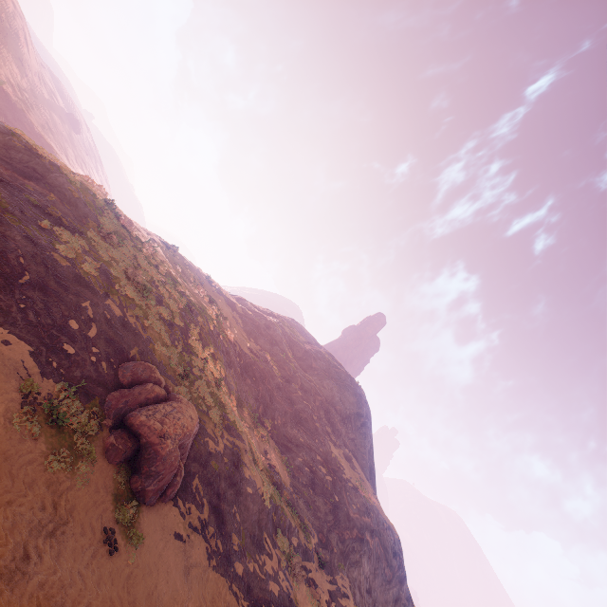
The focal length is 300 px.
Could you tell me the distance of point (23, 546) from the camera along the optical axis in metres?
6.83

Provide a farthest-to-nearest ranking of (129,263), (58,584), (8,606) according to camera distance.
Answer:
(129,263), (58,584), (8,606)

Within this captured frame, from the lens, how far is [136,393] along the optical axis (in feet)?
42.2

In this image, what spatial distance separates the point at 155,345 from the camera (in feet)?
53.5

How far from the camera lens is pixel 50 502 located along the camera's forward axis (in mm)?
8242

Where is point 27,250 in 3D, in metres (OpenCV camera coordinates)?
(-11.23, -2.14, 12.33)

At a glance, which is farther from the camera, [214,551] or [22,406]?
[214,551]

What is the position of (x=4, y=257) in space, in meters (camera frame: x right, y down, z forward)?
(-11.26, -1.73, 11.42)

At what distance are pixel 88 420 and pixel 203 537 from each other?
7.14m

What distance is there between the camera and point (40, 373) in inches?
409

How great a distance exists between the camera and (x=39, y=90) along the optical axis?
229ft

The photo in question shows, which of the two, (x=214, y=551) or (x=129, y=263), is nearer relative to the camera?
(x=214, y=551)

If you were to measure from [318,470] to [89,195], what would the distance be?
93.7ft

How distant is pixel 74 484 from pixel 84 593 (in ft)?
9.44

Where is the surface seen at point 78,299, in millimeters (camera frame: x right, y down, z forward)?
(-9776, -185, 13172)

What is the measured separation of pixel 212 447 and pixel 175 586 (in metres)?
6.37

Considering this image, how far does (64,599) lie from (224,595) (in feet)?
26.7

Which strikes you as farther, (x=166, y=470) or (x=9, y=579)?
(x=166, y=470)

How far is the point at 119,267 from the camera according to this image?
17.5m

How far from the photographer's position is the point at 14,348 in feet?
33.1

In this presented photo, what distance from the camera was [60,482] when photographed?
8859mm

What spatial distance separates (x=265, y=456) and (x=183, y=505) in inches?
442

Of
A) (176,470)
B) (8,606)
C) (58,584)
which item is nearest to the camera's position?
(8,606)
